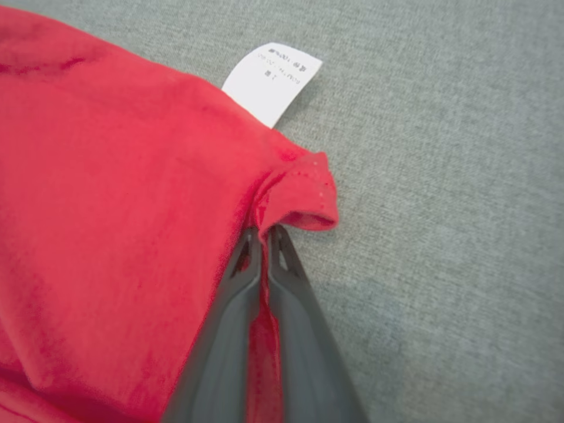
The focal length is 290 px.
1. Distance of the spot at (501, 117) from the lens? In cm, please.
The camera sees the spot at (501, 117) at a depth of 11.5 centimeters.
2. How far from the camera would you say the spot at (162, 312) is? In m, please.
From where the picture was taken, the spot at (162, 312) is about 0.096 meters away.
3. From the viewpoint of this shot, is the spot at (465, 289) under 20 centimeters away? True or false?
true
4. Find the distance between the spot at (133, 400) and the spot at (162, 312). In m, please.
The spot at (162, 312) lies at a distance from the spot at (133, 400) of about 0.029 meters.
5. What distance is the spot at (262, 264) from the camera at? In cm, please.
The estimated depth of the spot at (262, 264) from the camera is 8.1 centimeters.
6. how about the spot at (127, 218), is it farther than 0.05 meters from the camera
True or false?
true
